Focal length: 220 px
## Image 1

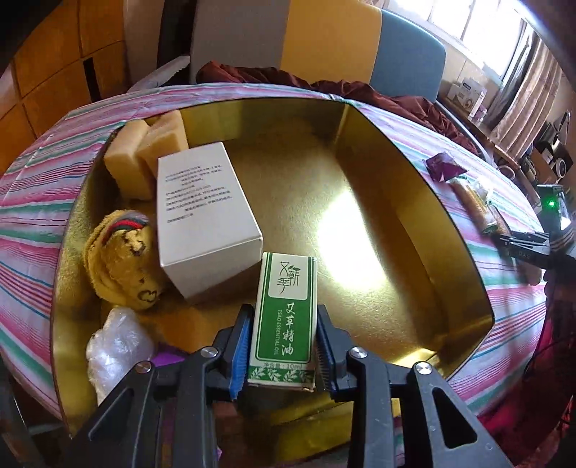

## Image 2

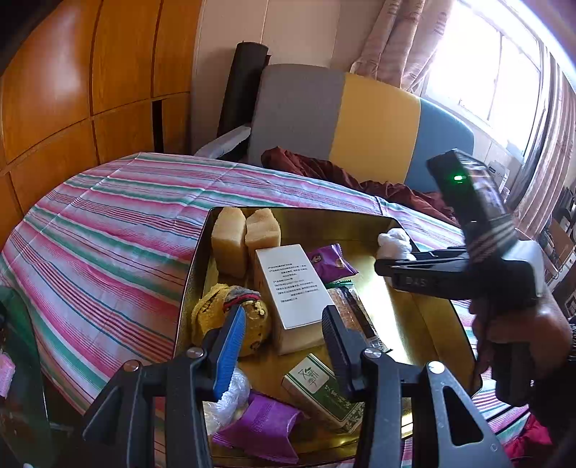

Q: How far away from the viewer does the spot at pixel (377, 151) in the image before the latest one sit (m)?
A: 0.196 metres
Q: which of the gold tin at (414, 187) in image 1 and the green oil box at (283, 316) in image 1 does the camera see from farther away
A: the gold tin
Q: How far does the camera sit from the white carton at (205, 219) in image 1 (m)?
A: 0.104 metres
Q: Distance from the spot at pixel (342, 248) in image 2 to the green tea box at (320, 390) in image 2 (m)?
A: 0.219 metres
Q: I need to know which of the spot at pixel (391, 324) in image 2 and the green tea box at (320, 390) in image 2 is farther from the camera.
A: the spot at pixel (391, 324) in image 2
